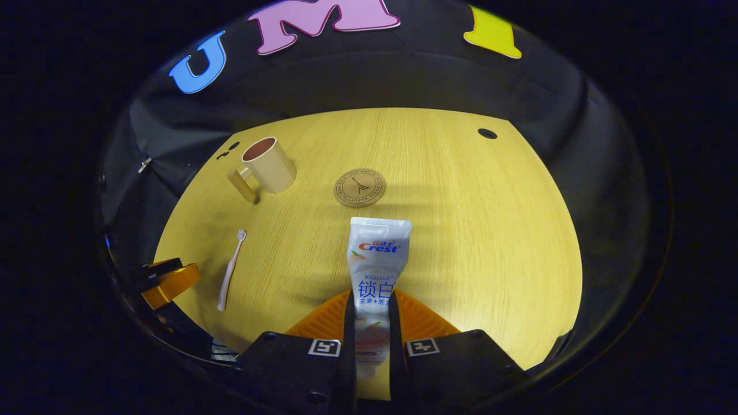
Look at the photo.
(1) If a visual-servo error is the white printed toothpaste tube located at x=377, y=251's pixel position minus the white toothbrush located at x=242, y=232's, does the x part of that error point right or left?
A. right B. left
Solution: A.
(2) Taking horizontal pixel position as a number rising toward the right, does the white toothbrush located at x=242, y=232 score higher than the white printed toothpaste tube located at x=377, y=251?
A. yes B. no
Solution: B.
